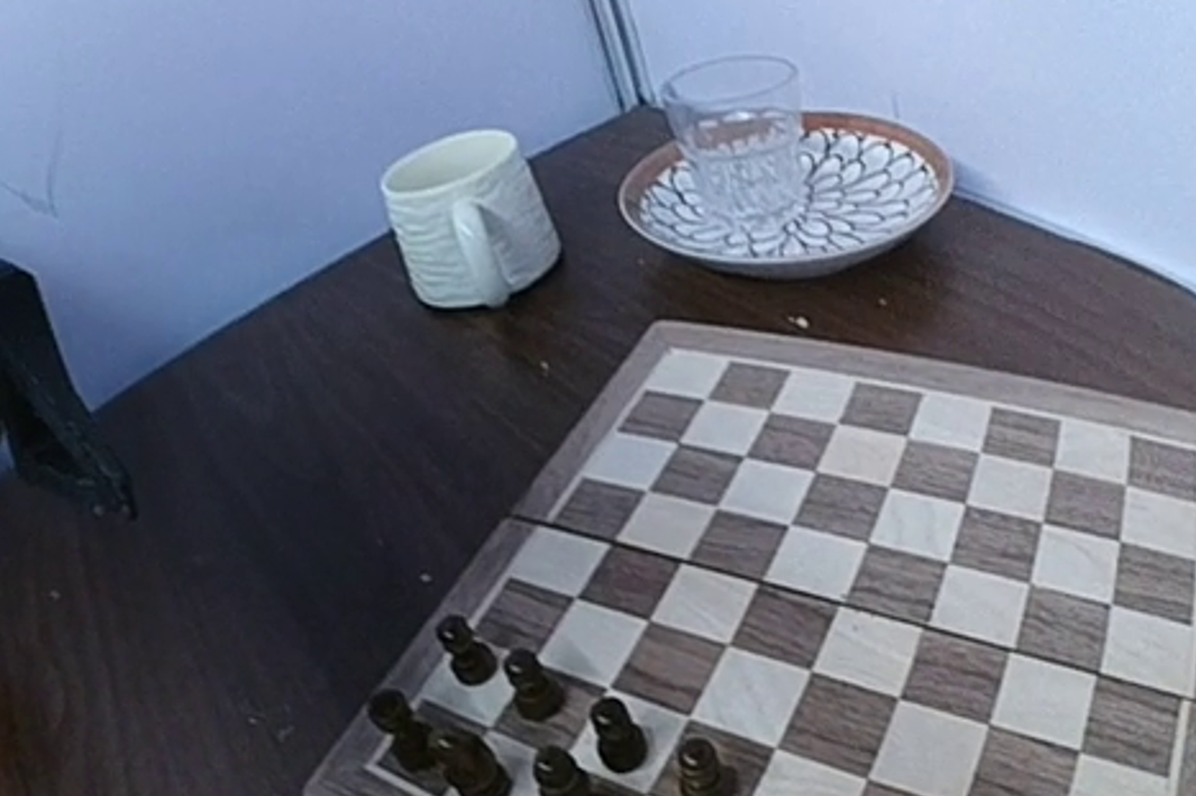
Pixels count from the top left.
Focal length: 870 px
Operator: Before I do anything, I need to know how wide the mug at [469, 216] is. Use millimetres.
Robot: 92 mm.
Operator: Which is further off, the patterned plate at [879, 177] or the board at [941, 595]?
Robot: The patterned plate.
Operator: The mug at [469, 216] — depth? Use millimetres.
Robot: 470 mm.
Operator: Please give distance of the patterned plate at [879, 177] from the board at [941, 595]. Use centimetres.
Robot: 34.5 cm.
